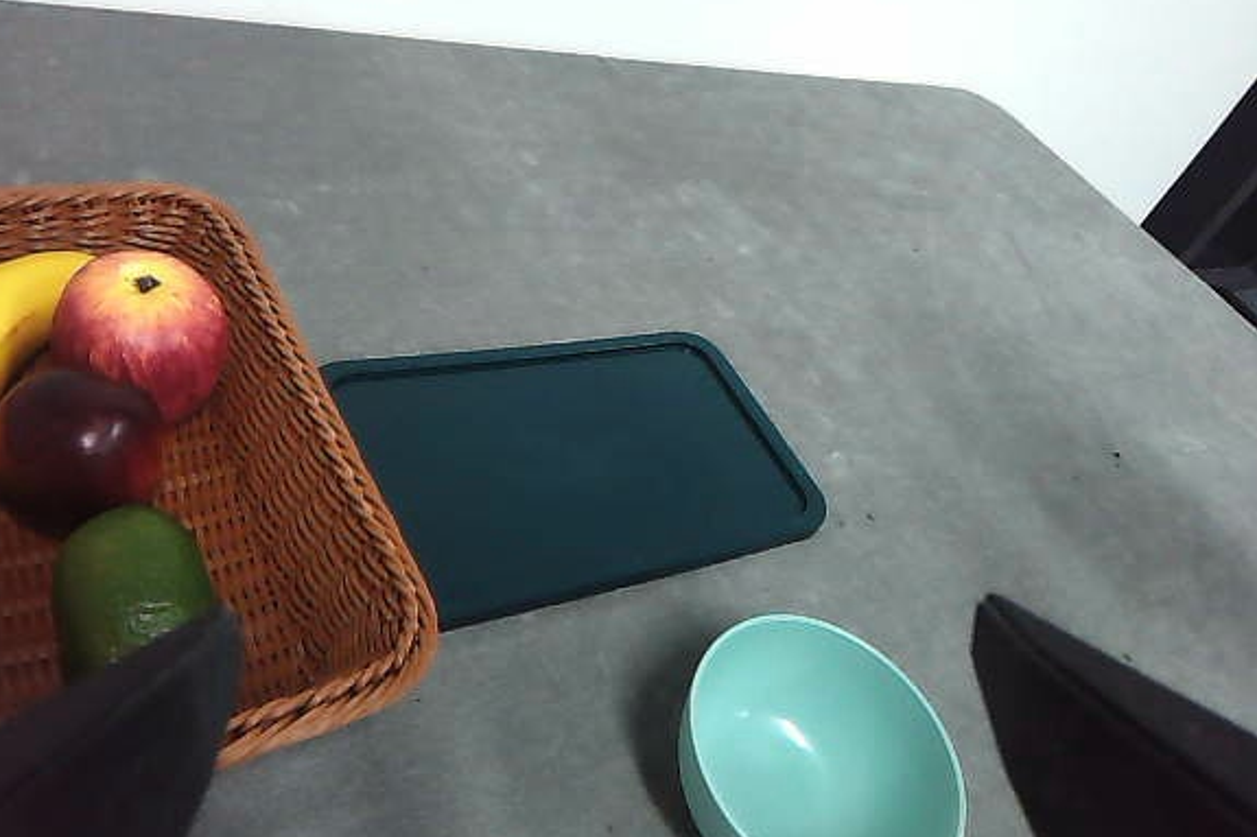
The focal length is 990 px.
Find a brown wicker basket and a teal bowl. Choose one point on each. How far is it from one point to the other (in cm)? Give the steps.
Brown wicker basket: at (311, 497), depth: about 41.1 cm
Teal bowl: at (823, 759), depth: about 44.7 cm
Difference in the image plane: about 25.1 cm
Depth difference = 44.7 - 41.1 = 3.6 cm
Total distance = sqrt(difference in the image plane^2 + depth difference^2) = sqrt(25.1^2 + 3.6^2) = 25.4 cm
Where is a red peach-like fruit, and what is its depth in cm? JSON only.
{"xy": [141, 326], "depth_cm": 40.6}
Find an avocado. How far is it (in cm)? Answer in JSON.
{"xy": [127, 584], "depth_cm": 33.9}
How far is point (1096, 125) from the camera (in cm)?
136.5
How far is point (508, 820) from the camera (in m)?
0.392
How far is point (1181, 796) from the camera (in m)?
0.083
